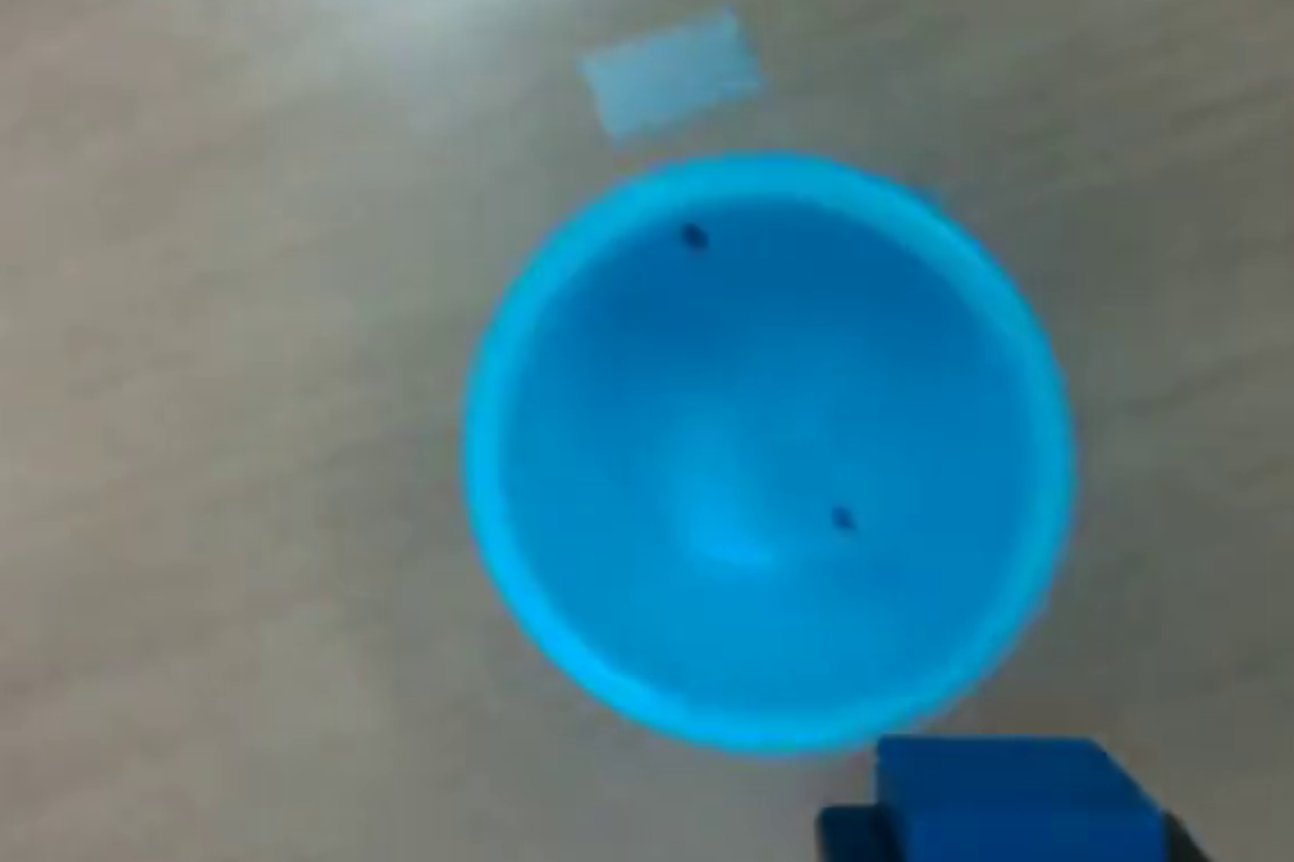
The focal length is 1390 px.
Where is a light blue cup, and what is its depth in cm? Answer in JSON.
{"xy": [771, 444], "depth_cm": 29.8}
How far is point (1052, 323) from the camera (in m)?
0.29
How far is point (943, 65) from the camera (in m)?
0.28
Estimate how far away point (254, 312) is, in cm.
30.4
